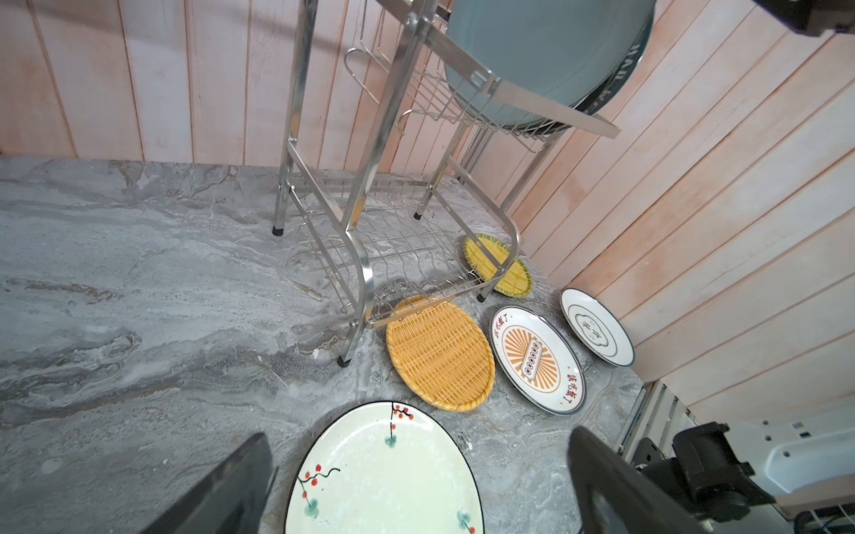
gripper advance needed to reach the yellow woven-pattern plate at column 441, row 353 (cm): 29.3
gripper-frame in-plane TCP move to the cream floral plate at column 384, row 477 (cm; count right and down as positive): [-3.3, 23.1]
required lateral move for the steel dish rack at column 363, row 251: left
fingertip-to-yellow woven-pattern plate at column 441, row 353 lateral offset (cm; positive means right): 3.8
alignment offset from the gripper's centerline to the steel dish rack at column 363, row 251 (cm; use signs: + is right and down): [-5.3, 2.9]
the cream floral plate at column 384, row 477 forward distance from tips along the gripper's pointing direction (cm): 13.2
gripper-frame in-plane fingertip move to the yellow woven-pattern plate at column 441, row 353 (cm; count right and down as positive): [3.8, 21.2]
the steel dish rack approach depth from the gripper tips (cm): 22.5
